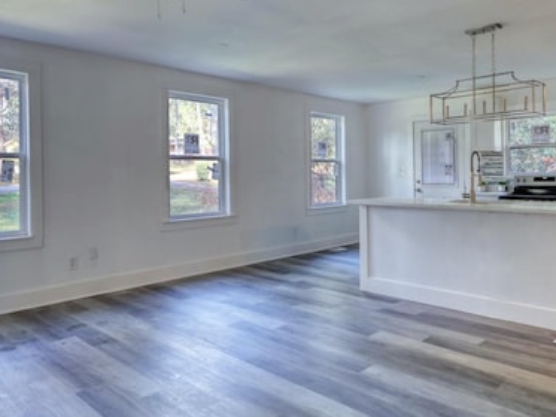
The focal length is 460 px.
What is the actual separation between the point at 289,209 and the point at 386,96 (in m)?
2.34

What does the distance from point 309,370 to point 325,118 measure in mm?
5046

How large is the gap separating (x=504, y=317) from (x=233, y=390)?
2.35 meters

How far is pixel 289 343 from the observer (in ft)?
10.9

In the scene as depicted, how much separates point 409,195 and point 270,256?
2631 mm

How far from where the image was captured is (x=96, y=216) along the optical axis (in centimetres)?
457

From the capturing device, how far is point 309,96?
22.3 ft

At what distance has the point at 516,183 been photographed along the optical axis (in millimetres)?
5970

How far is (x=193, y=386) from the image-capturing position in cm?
270

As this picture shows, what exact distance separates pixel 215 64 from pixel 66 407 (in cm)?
358

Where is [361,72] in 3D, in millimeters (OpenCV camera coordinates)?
(994, -1633, 5380)

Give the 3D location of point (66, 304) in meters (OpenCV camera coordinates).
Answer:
(-1.95, 0.87, 4.28)

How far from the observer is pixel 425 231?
424 centimetres

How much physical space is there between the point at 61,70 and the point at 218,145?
80.2 inches

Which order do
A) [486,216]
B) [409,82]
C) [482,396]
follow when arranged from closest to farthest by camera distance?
[482,396]
[486,216]
[409,82]

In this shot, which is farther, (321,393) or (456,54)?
(456,54)

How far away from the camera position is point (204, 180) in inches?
220

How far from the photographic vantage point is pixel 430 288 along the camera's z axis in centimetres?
423

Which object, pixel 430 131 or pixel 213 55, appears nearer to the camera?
pixel 213 55

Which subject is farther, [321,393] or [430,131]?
[430,131]

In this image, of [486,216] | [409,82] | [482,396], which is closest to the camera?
[482,396]

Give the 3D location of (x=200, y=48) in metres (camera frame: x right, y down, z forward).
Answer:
(-0.74, -1.53, 4.24)

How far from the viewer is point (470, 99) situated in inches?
257
